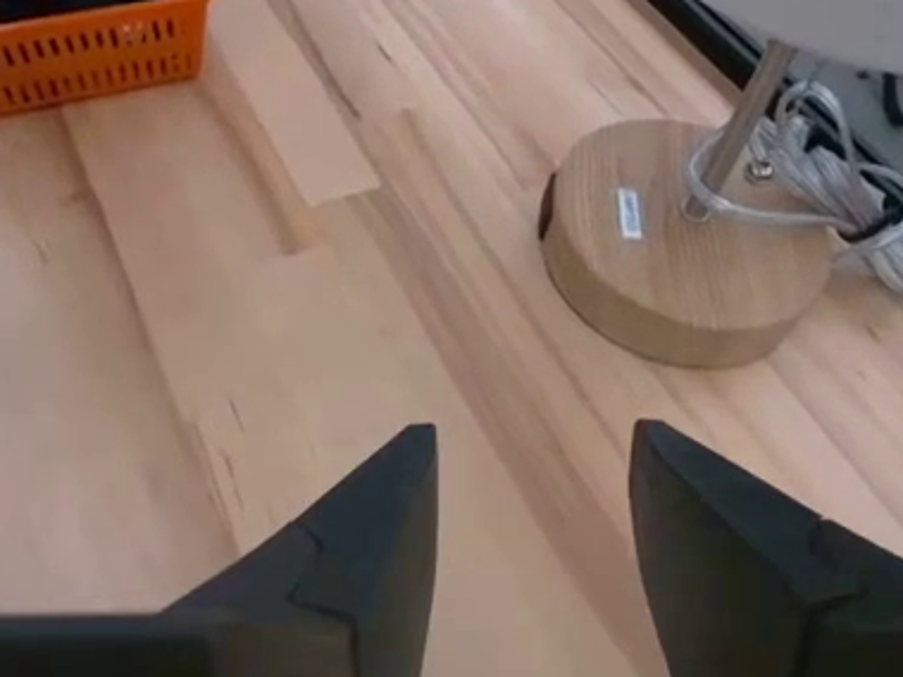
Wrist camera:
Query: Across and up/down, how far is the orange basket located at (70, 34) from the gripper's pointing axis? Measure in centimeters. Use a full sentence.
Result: To line the gripper up with the orange basket located at (70, 34) in its own frame, it should move 20.5 cm to the left and 5.6 cm up.
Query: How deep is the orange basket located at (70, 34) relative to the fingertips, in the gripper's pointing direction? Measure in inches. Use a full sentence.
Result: Along where the gripper points, the separation between its tips and the orange basket located at (70, 34) is 12.0 in.
